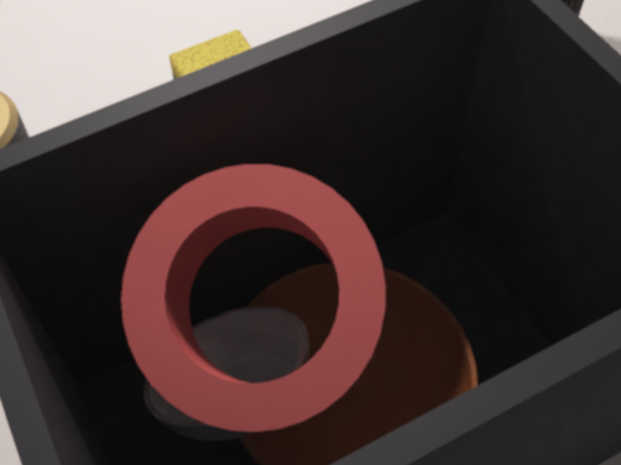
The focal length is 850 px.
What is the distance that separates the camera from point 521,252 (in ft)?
1.739

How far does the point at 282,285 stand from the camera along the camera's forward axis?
0.512m

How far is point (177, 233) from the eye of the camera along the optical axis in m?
0.372

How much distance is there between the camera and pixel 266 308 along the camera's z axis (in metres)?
0.473

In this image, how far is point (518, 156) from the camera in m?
0.483

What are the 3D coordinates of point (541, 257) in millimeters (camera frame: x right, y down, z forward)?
(136, 15, 511)

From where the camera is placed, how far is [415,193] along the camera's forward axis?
55.9 centimetres

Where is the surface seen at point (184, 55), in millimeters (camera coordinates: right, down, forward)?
(-100, -141, 662)

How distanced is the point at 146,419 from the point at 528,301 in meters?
0.251

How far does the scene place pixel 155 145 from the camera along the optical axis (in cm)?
39.4

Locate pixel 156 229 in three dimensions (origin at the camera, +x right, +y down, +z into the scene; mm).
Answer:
(-68, -1, 373)

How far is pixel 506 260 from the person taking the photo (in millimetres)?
553

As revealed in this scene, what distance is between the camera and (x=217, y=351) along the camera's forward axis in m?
0.481
